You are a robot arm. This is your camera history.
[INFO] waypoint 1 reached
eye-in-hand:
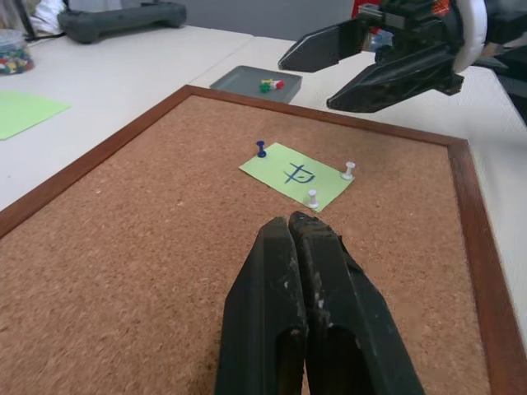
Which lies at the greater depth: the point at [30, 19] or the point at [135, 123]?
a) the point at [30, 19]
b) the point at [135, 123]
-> a
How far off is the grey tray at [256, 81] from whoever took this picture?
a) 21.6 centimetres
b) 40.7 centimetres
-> b
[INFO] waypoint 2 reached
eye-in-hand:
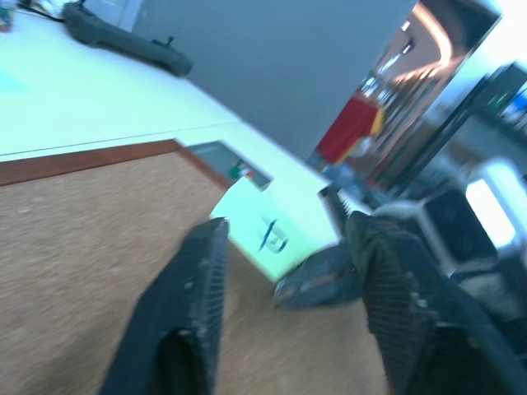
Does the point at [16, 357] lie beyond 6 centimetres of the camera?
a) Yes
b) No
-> a
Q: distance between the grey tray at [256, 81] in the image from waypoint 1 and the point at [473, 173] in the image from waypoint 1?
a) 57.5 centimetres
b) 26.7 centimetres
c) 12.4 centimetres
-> b
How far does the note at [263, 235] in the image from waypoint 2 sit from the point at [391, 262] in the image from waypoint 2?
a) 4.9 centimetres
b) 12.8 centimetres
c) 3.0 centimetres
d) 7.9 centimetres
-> b
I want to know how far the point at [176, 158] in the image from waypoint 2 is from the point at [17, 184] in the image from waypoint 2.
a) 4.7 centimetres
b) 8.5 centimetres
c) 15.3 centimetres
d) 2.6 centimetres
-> c
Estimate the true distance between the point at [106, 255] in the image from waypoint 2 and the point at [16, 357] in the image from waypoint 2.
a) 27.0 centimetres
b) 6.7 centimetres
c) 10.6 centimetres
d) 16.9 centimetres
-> b
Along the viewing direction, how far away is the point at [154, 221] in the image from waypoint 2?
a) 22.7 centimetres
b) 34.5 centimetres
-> a
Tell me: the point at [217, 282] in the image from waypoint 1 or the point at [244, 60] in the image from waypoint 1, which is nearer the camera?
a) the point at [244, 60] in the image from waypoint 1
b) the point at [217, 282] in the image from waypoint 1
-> b
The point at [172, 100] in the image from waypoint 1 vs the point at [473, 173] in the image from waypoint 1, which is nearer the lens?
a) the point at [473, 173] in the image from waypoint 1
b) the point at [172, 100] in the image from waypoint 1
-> a
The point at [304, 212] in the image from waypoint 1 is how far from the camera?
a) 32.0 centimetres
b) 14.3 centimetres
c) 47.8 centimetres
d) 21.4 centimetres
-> d
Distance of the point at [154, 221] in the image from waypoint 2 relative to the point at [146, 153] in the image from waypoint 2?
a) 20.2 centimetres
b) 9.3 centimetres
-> b
